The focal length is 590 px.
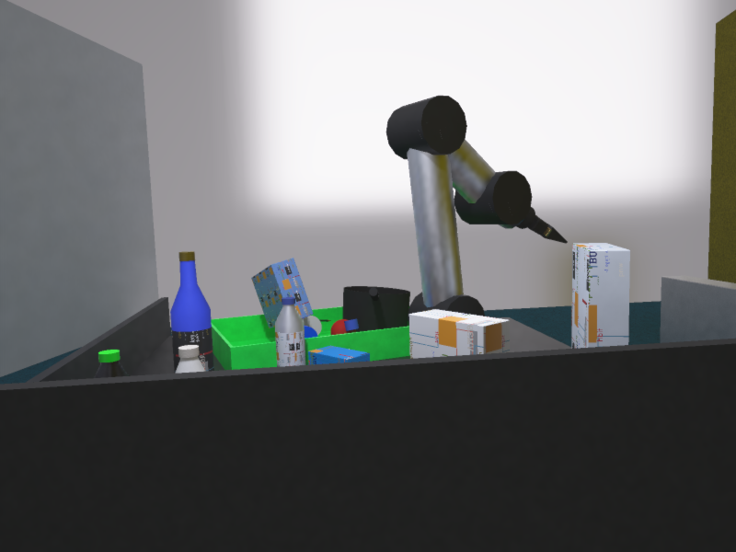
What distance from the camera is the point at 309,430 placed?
524mm

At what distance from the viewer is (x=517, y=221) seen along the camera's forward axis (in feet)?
3.93

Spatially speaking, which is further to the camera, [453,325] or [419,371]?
[453,325]

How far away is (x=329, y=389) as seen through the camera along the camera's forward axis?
0.52 m

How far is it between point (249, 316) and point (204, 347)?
1.903ft

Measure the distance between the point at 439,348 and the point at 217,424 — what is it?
1.637 feet

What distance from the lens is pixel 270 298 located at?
5.021ft

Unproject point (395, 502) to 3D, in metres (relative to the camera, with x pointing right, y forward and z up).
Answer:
(0.025, 0.541, -0.210)

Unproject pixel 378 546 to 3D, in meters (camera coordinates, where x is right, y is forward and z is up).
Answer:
(0.010, 0.544, -0.251)

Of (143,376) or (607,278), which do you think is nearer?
(143,376)

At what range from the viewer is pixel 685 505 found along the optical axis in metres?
0.58

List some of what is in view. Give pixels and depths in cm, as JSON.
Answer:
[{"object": "box", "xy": [280, 287], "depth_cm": 143.9}, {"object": "pot", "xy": [376, 309], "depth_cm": 164.8}, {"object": "bottle", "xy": [290, 335], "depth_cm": 128.8}]

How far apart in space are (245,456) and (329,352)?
71.6 cm

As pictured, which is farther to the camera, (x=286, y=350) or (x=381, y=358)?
(x=381, y=358)

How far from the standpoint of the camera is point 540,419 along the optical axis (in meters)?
0.55

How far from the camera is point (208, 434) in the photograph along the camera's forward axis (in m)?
0.51

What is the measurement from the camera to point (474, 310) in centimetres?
117.4

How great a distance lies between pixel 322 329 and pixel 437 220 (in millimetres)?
778
